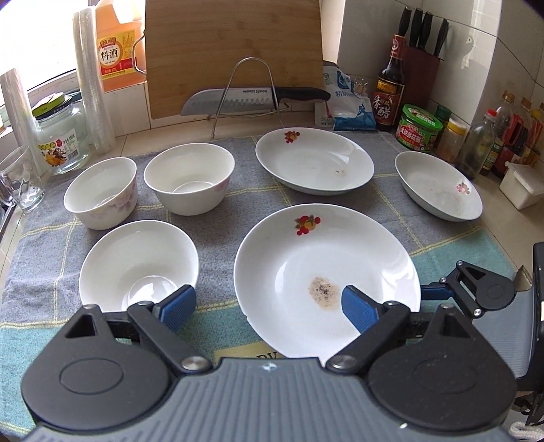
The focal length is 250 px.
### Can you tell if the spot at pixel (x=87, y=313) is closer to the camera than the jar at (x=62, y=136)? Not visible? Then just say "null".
Yes.

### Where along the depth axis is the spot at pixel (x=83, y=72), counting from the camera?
Approximately 29.1 centimeters.

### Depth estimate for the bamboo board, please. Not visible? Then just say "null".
Approximately 37.8 centimeters.

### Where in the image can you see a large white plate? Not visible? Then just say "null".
(x=326, y=282)

